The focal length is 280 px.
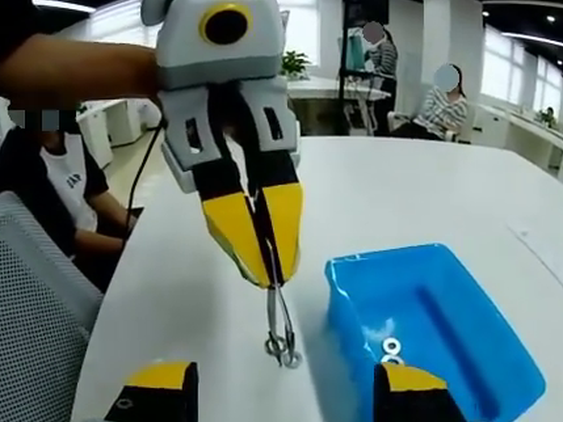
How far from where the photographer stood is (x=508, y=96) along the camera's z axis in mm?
3521

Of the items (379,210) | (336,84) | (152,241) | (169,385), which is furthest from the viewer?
(336,84)

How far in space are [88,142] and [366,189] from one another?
128.69 inches

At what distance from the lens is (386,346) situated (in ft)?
0.624

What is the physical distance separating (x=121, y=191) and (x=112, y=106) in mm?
1949

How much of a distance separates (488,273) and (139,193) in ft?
8.112

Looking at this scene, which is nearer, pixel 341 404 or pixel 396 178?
pixel 341 404

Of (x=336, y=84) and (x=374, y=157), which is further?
(x=336, y=84)

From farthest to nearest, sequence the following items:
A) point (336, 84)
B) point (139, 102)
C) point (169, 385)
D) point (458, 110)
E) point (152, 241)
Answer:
point (139, 102), point (336, 84), point (458, 110), point (152, 241), point (169, 385)

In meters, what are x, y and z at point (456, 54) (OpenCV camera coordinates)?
(2.444, -2.356, 2.940)

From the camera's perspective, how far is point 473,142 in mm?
3290

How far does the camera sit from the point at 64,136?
551 millimetres

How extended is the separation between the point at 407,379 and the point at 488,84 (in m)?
5.354

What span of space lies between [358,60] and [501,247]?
5.605ft

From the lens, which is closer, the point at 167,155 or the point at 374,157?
the point at 167,155

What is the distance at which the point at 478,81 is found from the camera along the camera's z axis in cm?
321.3

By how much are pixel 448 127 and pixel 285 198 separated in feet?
7.360

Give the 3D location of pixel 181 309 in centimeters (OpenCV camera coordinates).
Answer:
(-9.4, 9.0, 23.4)

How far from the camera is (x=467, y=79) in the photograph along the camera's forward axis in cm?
315.9

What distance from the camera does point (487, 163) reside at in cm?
62.9

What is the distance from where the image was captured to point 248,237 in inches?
5.01

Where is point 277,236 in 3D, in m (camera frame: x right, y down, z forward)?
(-0.002, 0.012, 0.131)

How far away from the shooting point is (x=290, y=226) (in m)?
0.134
